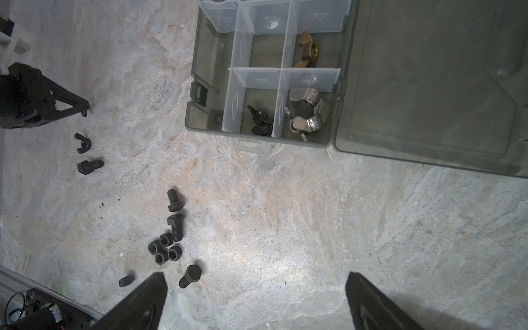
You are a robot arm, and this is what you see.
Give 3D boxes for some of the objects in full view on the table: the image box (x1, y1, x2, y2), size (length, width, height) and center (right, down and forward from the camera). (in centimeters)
black hex bolt: [179, 265, 202, 288]; [4.3, 2.4, 2.4]; [-12.3, 17.9, 29.8] cm
black hex bolt: [167, 214, 183, 242]; [4.1, 1.7, 2.5]; [-14.7, 10.0, 30.6] cm
black hex bolt: [167, 189, 183, 212]; [3.6, 2.0, 2.2]; [-15.3, 5.8, 31.1] cm

